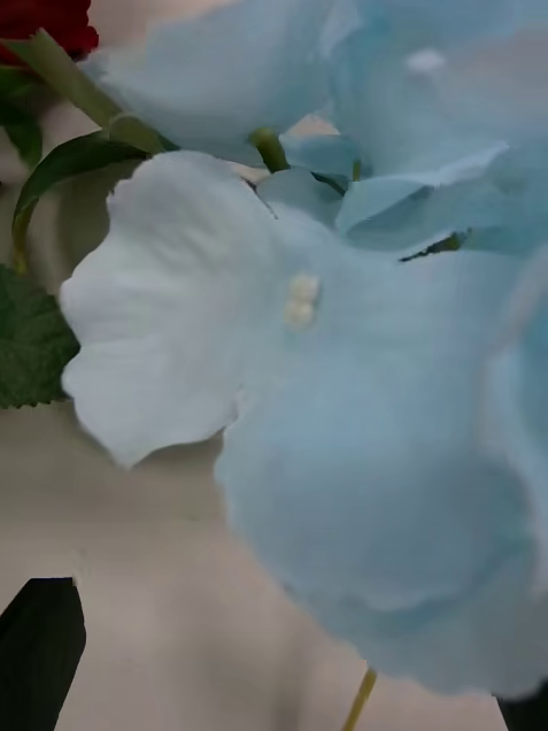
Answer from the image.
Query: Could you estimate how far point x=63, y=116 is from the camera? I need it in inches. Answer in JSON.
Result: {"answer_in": 5.7}
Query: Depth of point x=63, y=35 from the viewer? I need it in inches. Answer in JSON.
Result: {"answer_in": 4.9}
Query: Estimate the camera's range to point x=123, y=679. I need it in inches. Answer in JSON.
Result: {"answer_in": 5.5}
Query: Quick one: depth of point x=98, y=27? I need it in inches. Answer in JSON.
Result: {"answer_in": 5.7}
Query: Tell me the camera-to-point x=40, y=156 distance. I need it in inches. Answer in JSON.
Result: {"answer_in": 5.7}
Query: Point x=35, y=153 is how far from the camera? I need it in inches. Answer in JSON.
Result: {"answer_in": 5.7}
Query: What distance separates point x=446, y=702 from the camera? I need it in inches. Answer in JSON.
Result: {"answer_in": 5.3}
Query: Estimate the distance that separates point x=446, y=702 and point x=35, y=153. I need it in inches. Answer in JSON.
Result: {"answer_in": 8.4}
